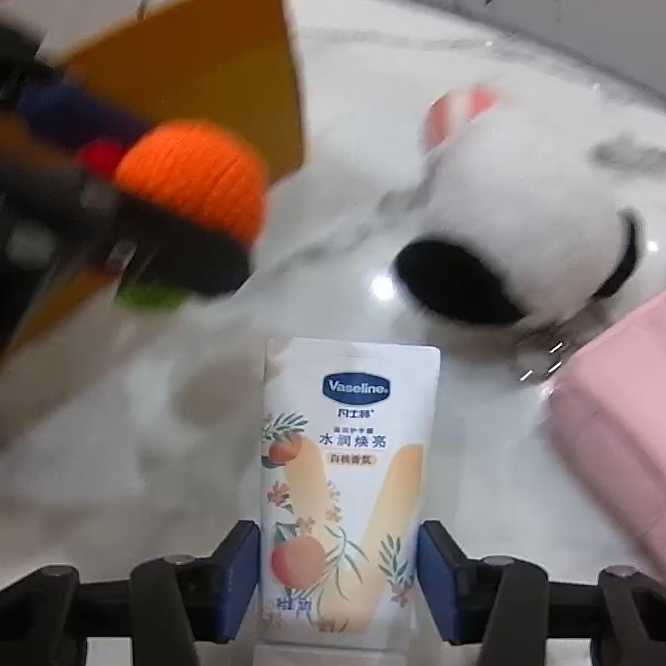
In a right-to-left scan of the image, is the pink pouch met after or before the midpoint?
before
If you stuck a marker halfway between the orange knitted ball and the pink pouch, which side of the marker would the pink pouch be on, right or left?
right
